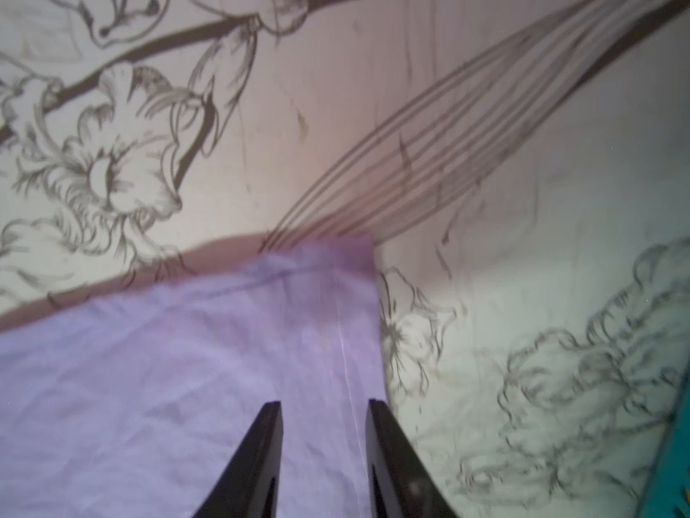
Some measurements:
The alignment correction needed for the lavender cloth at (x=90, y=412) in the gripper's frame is 10.9 cm to the left and 3.4 cm down.
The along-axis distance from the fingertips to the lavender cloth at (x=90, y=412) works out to 2.7 cm.
